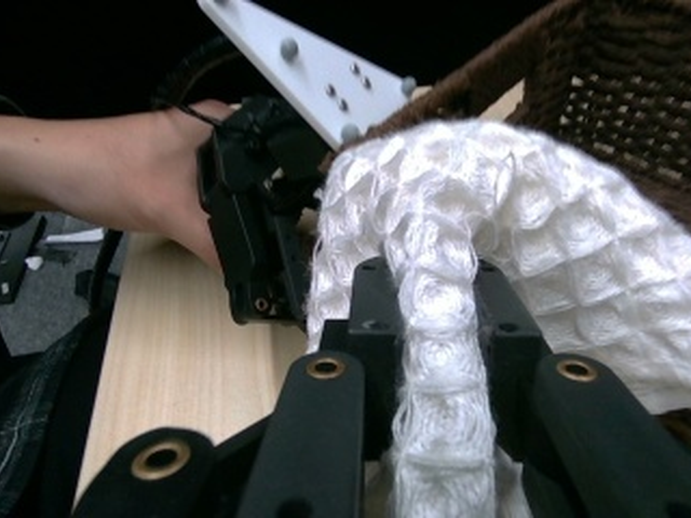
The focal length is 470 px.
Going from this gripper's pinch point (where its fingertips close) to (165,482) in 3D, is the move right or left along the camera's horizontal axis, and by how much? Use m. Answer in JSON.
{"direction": "left", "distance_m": 0.037}

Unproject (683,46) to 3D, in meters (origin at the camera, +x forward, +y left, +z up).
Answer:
(0.278, -0.212, 0.134)

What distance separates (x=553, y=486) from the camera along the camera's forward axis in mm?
60

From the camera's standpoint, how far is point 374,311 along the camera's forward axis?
0.263 ft

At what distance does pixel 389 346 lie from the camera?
0.074 metres

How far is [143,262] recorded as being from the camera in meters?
0.304

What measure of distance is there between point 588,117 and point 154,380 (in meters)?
0.345

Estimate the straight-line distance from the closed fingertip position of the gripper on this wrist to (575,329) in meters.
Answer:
0.043

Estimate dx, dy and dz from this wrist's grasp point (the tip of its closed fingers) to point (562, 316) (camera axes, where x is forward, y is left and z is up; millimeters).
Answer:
(3, -38, -8)

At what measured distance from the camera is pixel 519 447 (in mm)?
76

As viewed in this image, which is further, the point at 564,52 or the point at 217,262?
the point at 564,52

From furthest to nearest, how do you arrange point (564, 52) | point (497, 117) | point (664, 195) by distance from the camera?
point (497, 117) > point (664, 195) > point (564, 52)

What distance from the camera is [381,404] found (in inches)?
2.99

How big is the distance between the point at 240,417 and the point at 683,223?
30.4cm

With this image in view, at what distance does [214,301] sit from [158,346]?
0.129ft

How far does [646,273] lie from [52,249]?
151.6 cm

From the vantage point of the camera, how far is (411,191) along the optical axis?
9.6 cm

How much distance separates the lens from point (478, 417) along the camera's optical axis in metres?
0.070

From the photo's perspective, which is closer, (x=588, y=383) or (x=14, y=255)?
(x=588, y=383)

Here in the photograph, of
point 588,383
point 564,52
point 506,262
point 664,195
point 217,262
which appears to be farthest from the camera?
point 664,195

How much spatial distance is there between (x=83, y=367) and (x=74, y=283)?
1086 mm

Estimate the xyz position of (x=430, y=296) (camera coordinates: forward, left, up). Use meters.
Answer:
(0.081, -0.015, -0.007)

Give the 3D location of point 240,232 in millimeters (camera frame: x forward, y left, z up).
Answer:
(208, 45, 12)

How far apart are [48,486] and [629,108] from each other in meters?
0.434

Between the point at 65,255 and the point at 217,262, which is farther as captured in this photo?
the point at 65,255

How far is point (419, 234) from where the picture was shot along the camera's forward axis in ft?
0.294

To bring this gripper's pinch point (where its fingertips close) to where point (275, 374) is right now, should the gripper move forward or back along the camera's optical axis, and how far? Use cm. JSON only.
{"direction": "forward", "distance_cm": 13.4}
